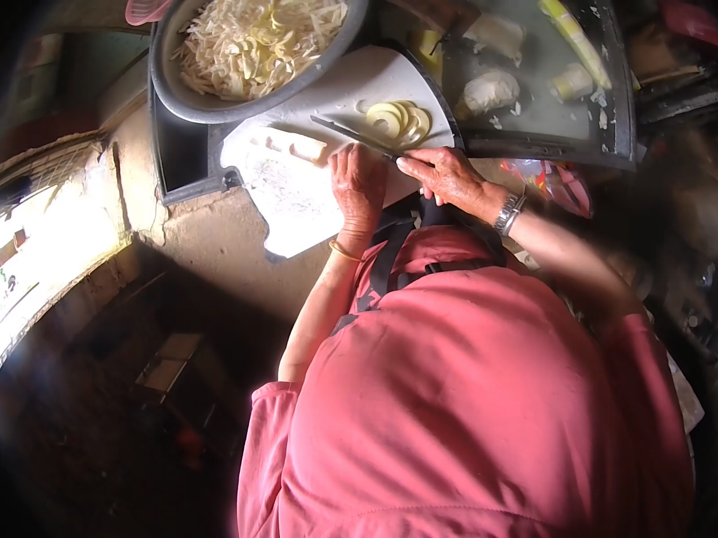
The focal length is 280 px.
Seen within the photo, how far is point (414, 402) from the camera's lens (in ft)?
0.49

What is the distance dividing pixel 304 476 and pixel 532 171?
3.574ft

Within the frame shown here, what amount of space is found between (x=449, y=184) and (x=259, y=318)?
1418mm

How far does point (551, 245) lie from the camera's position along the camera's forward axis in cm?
24.6

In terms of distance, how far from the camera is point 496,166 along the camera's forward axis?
3.541 feet

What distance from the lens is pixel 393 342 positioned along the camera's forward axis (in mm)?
198

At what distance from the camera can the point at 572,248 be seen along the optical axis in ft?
0.76

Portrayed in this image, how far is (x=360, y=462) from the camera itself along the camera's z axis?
0.13m

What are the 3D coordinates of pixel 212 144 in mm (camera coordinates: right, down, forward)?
(-308, -255, 468)

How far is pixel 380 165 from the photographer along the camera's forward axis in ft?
1.29

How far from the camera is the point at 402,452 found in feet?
0.42

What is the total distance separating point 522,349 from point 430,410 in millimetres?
67

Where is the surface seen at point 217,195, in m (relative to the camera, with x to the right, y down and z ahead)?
(-0.739, -0.377, 1.253)

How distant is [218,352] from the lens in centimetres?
149.9

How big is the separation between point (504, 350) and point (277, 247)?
43.3 centimetres

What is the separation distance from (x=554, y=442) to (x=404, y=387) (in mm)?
100

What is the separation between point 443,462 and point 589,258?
25.5 cm

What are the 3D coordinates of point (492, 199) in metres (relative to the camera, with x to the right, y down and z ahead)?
(0.154, -0.082, 0.287)
